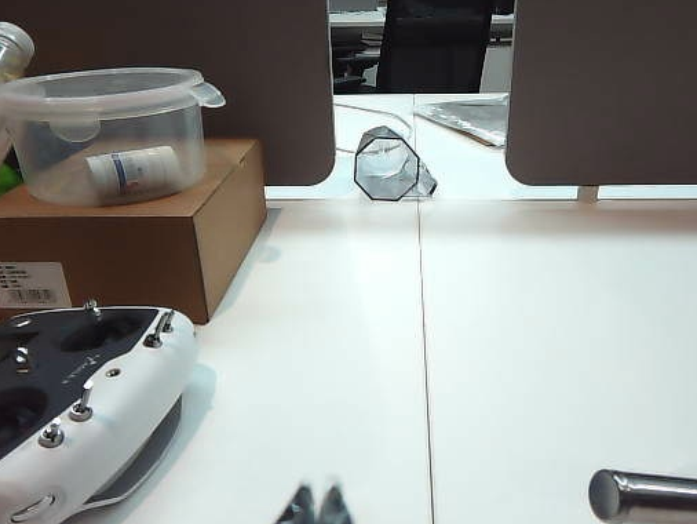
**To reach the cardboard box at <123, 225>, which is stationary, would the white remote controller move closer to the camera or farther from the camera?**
farther

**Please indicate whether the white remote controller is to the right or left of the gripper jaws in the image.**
left

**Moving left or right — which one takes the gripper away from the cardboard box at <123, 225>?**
right

